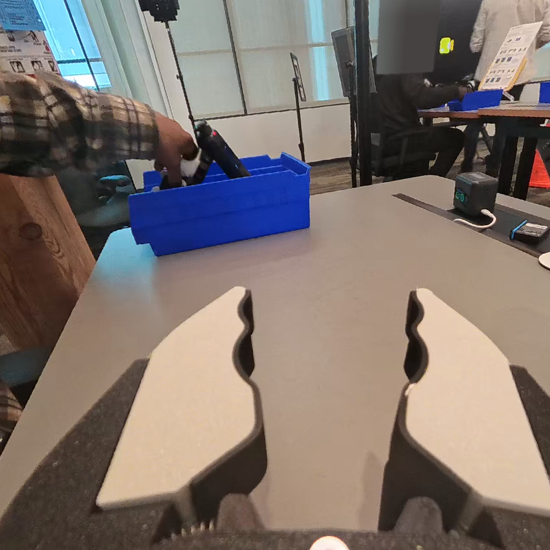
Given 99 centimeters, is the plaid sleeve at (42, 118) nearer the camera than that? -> Yes.
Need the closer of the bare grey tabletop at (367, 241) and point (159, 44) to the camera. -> Looks like the bare grey tabletop at (367, 241).
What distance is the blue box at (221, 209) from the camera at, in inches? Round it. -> It's about 24 inches away.
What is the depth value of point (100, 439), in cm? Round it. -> Its depth is about 7 centimeters.
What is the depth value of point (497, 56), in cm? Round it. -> It's roughly 269 centimeters from the lens.
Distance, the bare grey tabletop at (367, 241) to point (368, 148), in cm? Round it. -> It's about 99 centimeters.
